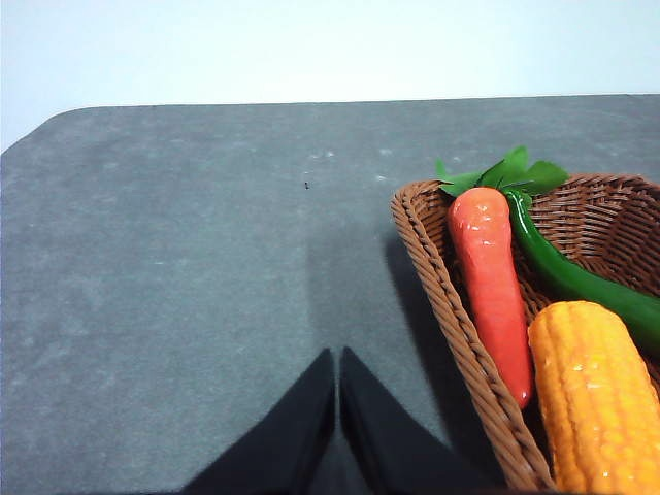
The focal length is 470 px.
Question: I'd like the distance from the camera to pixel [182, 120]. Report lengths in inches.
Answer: I'd estimate 25.5 in.

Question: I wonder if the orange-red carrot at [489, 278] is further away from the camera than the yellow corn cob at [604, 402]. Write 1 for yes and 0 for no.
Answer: 1

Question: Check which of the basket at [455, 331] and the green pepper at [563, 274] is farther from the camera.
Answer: The green pepper lies farther out.

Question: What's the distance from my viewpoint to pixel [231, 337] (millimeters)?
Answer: I'd estimate 296 mm.

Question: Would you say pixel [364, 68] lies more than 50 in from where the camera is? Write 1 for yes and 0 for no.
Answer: 0

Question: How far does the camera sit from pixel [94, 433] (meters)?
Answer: Roughly 0.238 m.

